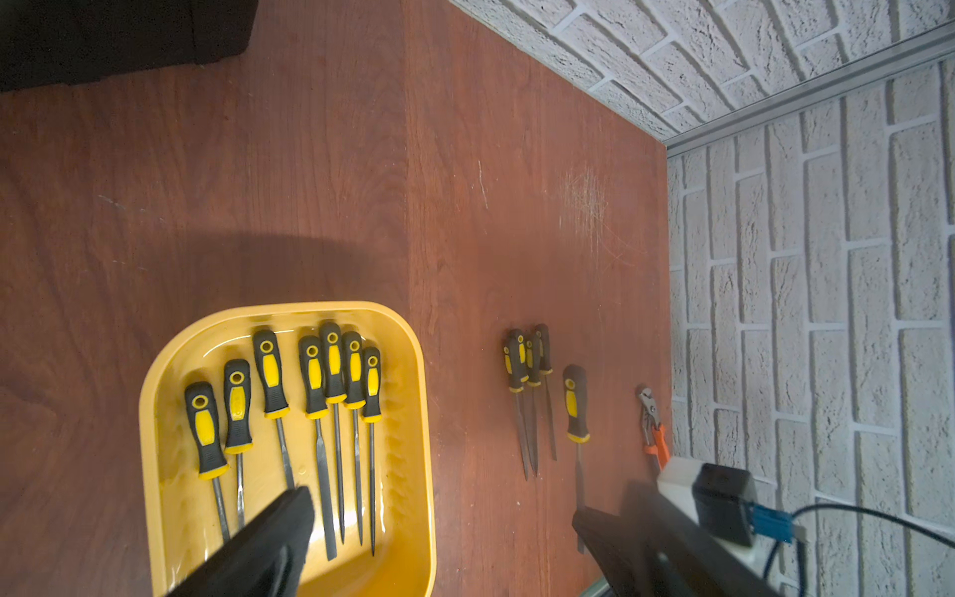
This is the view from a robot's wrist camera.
how far left-right is the yellow storage box located at [150, 413] relative to the hand
Report lengths in centimeters. Use a full sentence.
=> The left/right displacement of the yellow storage box located at [150, 413] relative to the tool tip is 16.7 centimeters left.
Teleop check — nudging the hand 4 centimeters forward, would it still be short of the yellow storage box located at [150, 413]? (Y/N)
=> Y
